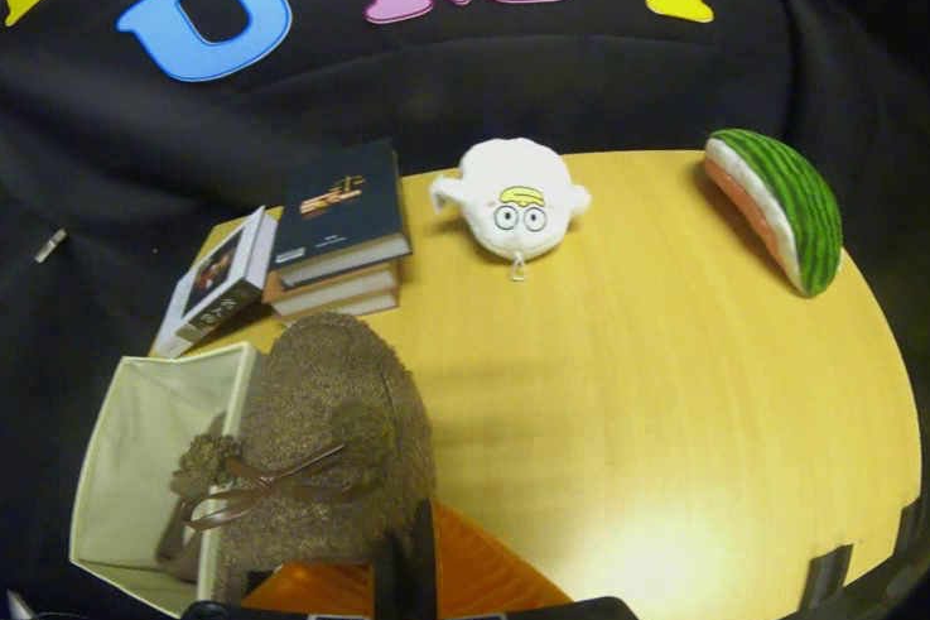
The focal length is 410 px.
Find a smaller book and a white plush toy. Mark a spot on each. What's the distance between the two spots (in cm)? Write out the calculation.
Smaller book: pixel (371, 279), depth: about 48.2 cm
White plush toy: pixel (517, 197), depth: about 44.6 cm
Offset across the image: about 20.3 cm
Depth offset = 48.2 - 44.6 = 3.6 cm
Total distance = sqrt(offset across the image^2 + depth offset^2) = sqrt(20.3^2 + 3.6^2) = 20.6 cm
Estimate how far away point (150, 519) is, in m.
0.346
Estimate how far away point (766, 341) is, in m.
0.334
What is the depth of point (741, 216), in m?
0.435
